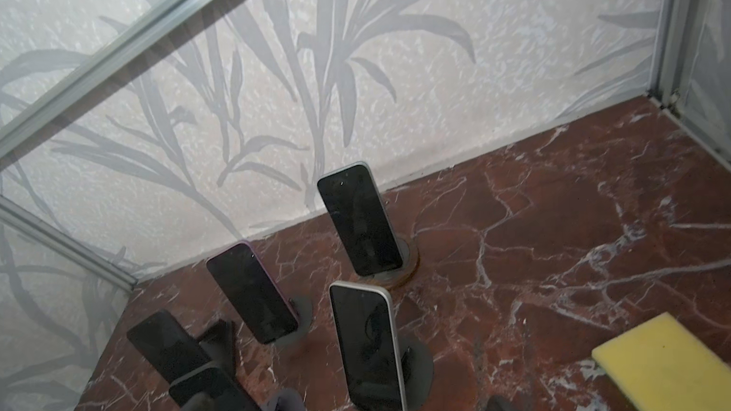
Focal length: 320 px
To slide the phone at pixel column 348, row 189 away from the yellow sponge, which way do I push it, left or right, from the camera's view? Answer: Left
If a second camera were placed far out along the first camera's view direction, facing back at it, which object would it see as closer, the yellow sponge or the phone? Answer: The phone
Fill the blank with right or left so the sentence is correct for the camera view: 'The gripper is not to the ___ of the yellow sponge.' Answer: Right
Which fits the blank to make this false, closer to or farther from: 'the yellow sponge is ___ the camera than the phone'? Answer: Farther from
